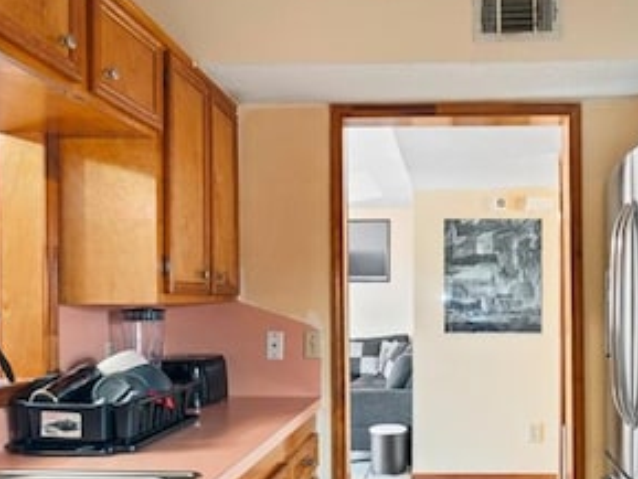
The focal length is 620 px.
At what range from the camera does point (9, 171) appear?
2032 mm

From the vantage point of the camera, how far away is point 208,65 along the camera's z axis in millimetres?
2412

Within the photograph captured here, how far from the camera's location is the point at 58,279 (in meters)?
2.06

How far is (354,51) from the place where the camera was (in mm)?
2280

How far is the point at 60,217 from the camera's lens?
6.81 feet

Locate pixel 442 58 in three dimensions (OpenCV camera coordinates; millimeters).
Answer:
(448, -629, 2215)

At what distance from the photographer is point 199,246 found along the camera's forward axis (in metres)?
2.30

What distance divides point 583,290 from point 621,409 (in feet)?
1.95

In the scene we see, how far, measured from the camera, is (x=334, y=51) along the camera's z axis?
2293 millimetres

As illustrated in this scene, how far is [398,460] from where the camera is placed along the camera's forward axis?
4.58 meters

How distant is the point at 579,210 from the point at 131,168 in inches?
64.6

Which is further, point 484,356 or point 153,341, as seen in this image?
point 484,356

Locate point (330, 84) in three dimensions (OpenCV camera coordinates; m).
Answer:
(0.06, -0.58, 2.49)

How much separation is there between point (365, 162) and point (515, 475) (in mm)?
2544

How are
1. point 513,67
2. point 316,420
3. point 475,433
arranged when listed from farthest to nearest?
point 475,433, point 316,420, point 513,67

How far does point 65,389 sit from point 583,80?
1.99 meters

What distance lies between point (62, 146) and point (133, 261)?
406 mm

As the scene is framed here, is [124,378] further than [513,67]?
No

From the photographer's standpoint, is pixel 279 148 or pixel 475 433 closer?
pixel 279 148

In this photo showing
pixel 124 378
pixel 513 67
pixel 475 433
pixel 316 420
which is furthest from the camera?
pixel 475 433

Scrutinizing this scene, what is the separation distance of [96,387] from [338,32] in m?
1.41

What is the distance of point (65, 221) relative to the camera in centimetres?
208

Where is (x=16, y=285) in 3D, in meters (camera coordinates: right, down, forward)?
(-0.85, 0.15, 1.99)
